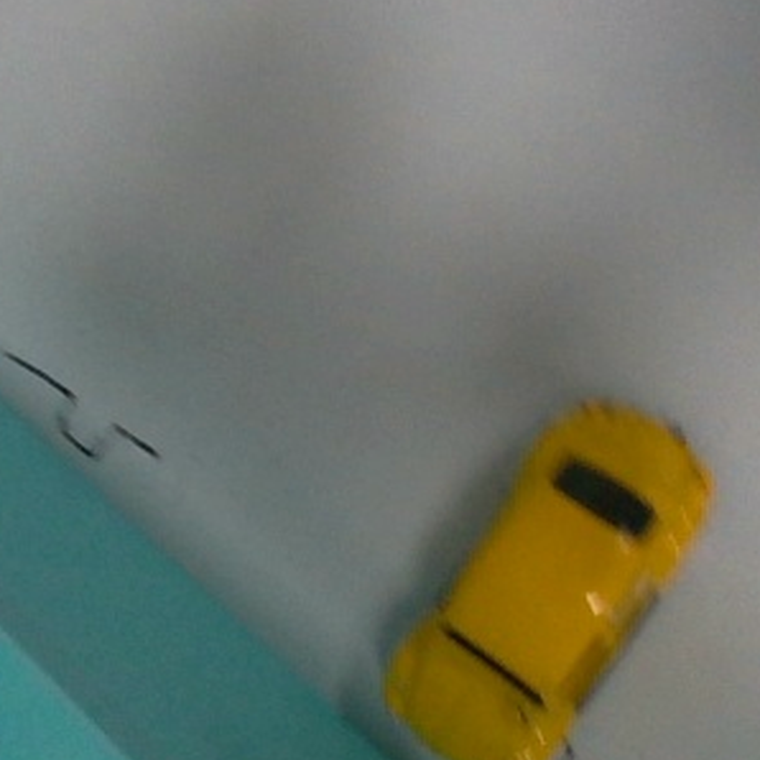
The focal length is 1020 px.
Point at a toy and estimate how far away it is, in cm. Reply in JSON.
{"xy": [557, 590], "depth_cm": 23.9}
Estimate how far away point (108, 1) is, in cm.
35.0
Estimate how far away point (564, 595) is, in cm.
23.8
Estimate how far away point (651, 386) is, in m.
0.271
